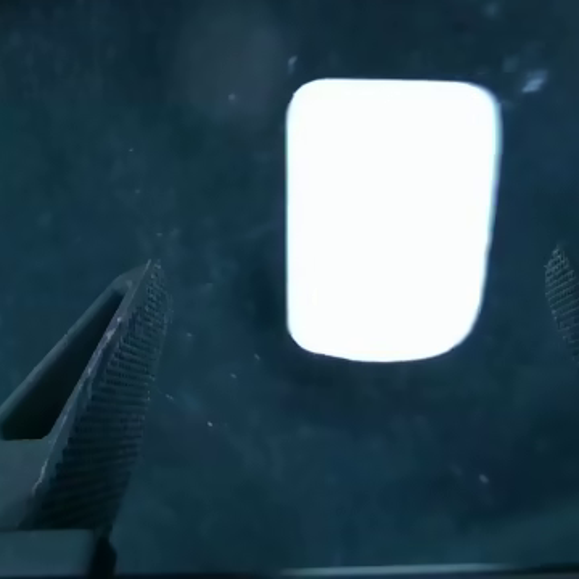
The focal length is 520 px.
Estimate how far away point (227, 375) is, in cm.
18.7
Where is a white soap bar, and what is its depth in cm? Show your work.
Location: (391, 139)
Edge pixels: (394, 81), (394, 361)
Apparent size = 361 - 81 = 280 px
Real size ≈ 8.4 cm
Distance = focal length × real size / apparent size = 520 × 8.4 / 280 = 15.6 cm
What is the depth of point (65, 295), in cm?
17.3
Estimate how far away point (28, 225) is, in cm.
16.5
